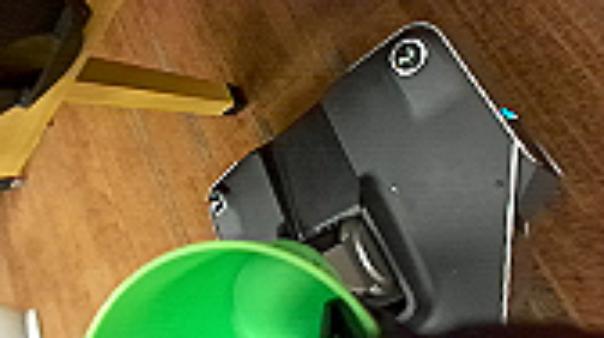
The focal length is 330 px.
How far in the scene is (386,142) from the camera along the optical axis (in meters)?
0.528

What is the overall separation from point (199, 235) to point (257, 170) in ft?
2.357

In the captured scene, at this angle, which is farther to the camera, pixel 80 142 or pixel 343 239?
pixel 80 142

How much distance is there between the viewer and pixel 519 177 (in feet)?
1.384

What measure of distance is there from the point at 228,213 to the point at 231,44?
0.633m

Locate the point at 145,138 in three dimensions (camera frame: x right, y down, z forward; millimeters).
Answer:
(-702, -138, 1466)

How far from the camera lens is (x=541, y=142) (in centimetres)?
65.3

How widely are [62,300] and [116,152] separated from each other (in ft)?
4.505

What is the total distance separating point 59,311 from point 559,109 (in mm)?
3010

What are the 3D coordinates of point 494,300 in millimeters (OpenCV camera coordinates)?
(254, 173, 426)

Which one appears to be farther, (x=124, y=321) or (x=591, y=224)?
(x=591, y=224)

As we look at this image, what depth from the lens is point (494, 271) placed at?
0.430 meters

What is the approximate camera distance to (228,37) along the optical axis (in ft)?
3.656

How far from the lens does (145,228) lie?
1540mm

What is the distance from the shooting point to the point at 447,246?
471mm

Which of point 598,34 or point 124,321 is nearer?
point 124,321

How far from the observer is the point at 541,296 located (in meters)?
0.671

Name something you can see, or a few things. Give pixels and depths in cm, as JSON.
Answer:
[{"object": "green bowl", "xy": [224, 296], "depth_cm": 17.5}]
